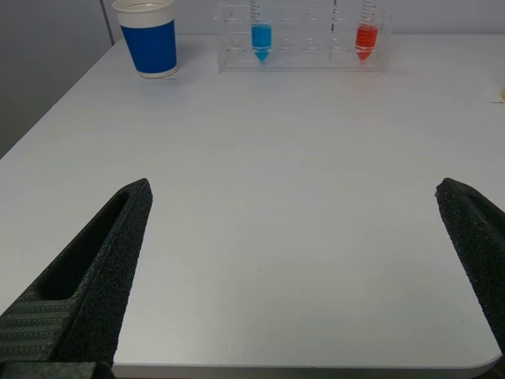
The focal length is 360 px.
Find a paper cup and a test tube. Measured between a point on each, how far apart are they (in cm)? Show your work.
Paper cup: pixel (139, 27), depth ≈ 46.3 cm
Test tube: pixel (261, 31), depth ≈ 50.6 cm
Gap in the image plane ≈ 15.8 cm
Depth gap = 50.6 - 46.3 = 4.3 cm
Distance = √(gap in the image plane² + depth gap²) = √(15.8² + 4.3²) = 16.4 cm
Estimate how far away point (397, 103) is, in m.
0.446
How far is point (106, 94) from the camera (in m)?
0.481
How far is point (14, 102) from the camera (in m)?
0.809
